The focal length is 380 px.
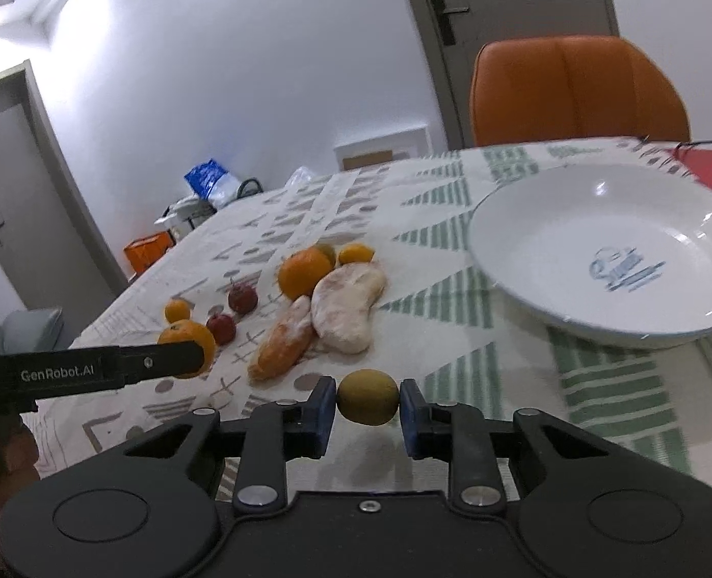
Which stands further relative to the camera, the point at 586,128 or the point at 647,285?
the point at 586,128

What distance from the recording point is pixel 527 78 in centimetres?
61.1

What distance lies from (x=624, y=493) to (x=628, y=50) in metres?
0.89

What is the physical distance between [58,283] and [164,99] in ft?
4.80

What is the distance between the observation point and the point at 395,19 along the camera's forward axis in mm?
1350

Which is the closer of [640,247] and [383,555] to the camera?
[383,555]

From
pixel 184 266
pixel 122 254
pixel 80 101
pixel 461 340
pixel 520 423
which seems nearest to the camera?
pixel 520 423

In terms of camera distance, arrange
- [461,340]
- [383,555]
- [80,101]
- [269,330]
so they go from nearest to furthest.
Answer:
[383,555]
[461,340]
[269,330]
[80,101]

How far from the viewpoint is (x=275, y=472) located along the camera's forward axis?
64mm

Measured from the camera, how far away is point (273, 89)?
1.68 metres

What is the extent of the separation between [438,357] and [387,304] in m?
0.07

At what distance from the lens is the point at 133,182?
220.6 cm

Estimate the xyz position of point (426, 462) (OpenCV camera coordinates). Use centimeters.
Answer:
(3.1, 7.8, 15.6)

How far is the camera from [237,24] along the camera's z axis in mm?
1495

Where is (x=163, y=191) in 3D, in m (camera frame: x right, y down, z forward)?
(-1.254, -0.633, 2.193)

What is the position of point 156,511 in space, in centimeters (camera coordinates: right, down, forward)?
(-3.2, 3.5, 4.7)

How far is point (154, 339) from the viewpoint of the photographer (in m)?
0.33

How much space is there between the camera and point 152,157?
6.772 ft

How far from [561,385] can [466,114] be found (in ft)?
5.38

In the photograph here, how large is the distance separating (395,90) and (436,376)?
65.29 inches

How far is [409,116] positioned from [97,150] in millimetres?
2174

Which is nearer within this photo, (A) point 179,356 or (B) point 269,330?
(A) point 179,356

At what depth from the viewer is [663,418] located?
0.12m
